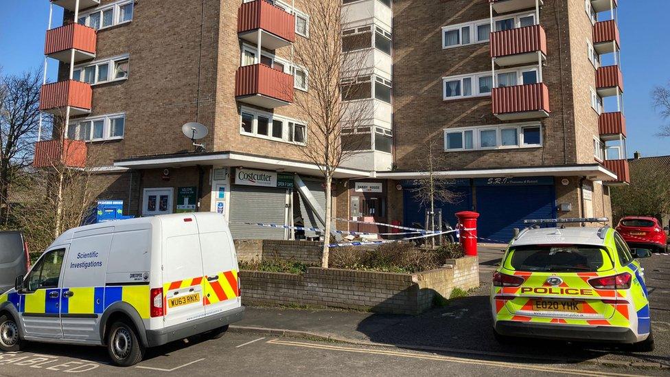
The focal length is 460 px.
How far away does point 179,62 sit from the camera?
18.0m

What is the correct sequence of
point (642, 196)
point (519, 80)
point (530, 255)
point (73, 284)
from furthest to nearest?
point (642, 196)
point (519, 80)
point (73, 284)
point (530, 255)

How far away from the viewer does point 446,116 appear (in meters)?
23.5

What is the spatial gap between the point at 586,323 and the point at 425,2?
75.7 ft

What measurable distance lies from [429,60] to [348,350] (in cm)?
2056

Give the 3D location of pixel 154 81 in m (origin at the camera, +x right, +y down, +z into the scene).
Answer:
(-7.41, -4.39, 18.67)

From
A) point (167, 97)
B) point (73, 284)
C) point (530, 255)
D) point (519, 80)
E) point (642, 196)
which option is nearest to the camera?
point (530, 255)

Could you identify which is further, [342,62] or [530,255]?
[342,62]

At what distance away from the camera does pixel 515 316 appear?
5551mm

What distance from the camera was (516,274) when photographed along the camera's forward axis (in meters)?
5.64

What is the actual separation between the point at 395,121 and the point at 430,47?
429 centimetres

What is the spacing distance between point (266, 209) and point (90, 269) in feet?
38.0

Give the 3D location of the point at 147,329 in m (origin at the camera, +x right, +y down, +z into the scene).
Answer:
(-2.51, 1.90, 6.11)

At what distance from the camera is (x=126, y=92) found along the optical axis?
64.1ft

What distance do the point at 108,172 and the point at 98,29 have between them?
23.4ft

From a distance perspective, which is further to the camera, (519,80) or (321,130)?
(519,80)

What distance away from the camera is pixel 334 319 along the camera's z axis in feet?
27.3

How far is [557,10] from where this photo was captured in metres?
21.5

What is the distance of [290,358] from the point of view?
6.36 meters

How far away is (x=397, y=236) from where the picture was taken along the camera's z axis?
22641mm

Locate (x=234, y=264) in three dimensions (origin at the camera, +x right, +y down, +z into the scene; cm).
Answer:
(-163, 123, 741)

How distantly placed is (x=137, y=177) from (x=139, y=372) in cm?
1405

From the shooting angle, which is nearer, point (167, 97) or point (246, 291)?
point (246, 291)
